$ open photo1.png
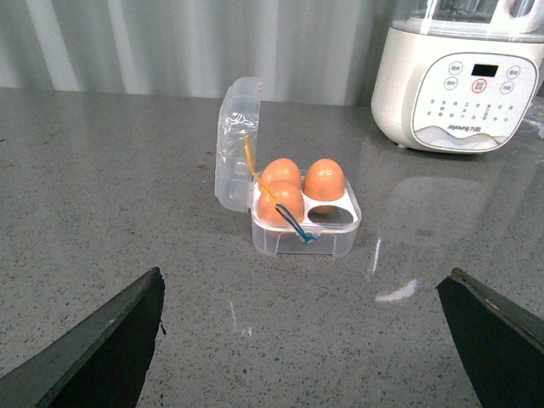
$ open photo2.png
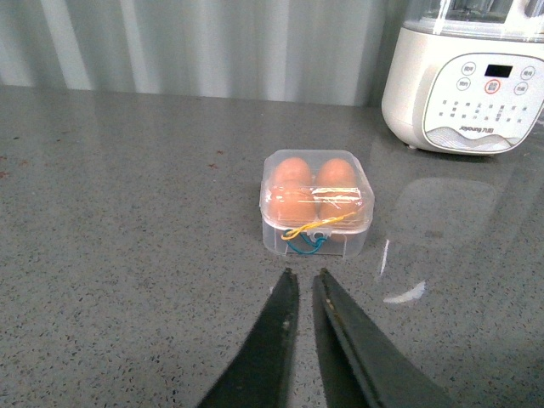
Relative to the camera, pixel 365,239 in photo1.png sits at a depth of 13.1 inches.
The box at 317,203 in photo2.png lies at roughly 11.4 inches from the camera.
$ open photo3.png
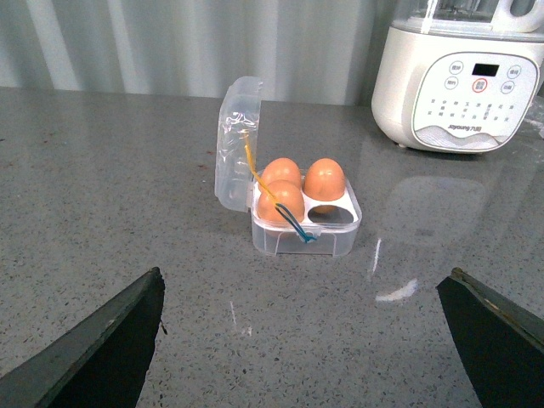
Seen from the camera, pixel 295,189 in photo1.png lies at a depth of 11.8 inches.
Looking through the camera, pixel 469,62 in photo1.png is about 16.8 inches away.
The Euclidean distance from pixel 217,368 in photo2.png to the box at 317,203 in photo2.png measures 5.9 inches.
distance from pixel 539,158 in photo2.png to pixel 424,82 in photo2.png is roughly 9.2 inches
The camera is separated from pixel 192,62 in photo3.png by 27.5 inches.
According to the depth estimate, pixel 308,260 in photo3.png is 11.9 inches from the camera.
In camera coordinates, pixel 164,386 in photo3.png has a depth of 7.9 inches.
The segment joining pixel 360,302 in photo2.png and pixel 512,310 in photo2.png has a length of 4.7 inches.
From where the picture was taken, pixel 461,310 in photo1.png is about 3.6 inches away.
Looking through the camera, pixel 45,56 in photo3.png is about 27.4 inches away.
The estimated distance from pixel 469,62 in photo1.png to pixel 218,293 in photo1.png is 16.5 inches.
